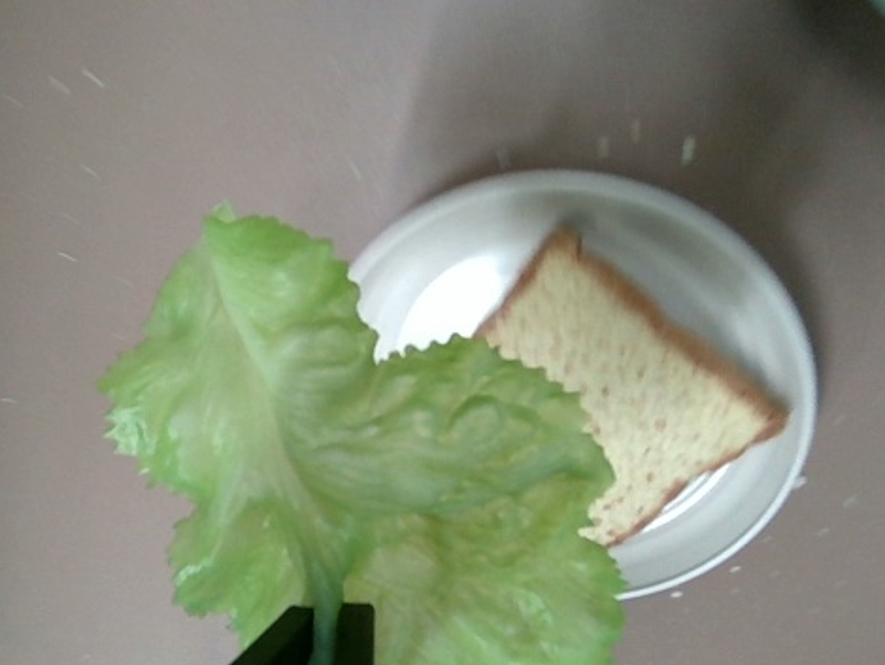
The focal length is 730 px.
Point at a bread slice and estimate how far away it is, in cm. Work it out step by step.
Position in the image: (638, 409)
Opposite edges: (497, 313), (697, 477)
Size in the image = √((697 - 497)² + (477 - 313)²) = 259 px
True size ≈ 10.6 cm
Depth = focal length · true size / size in the image = 730 · 10.6 / 259 = 29.9 cm
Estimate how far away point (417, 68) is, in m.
0.283
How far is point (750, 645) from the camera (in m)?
0.359
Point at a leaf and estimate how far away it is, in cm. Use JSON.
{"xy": [351, 501], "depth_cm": 15.3}
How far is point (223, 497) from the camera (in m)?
0.152
